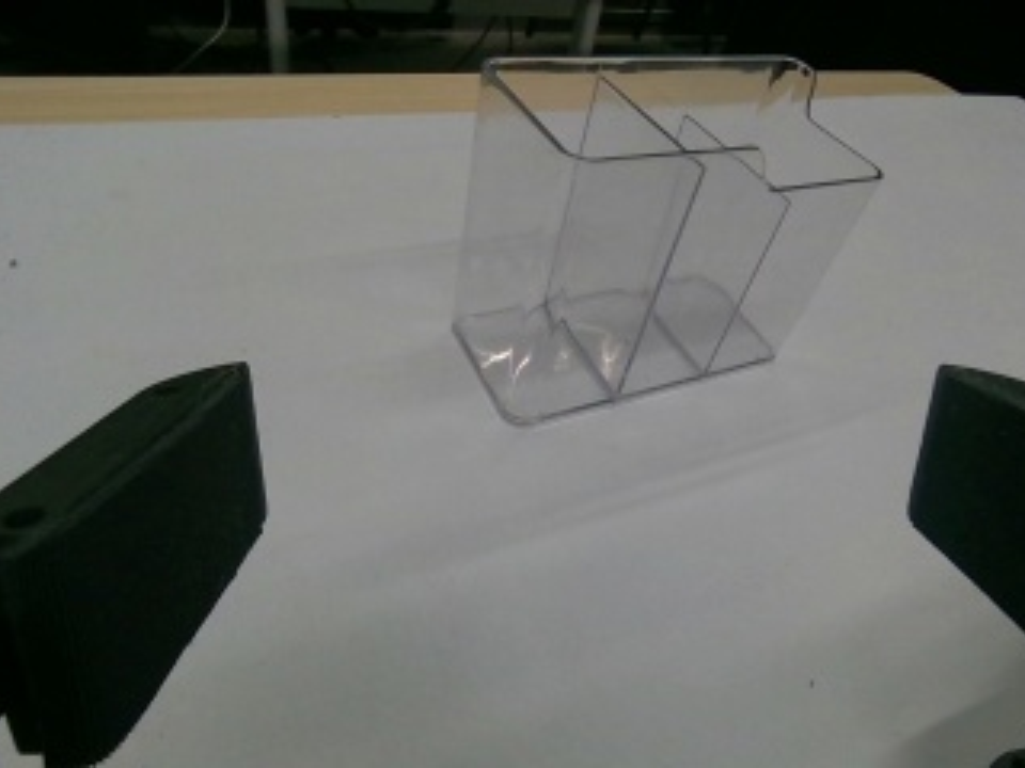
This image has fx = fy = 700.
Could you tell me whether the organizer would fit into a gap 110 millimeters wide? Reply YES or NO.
NO
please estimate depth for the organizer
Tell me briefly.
The estimated depth of the organizer from the camera is 190 millimeters.
